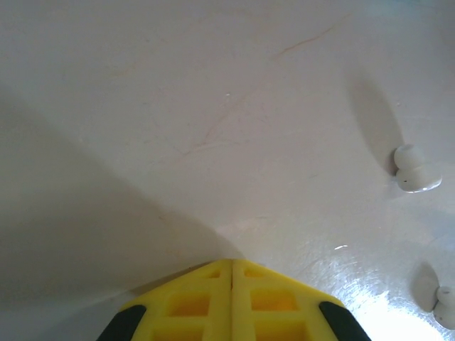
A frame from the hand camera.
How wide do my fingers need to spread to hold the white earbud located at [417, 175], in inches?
0.6 in.
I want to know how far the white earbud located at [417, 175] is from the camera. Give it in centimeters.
12.5 cm.
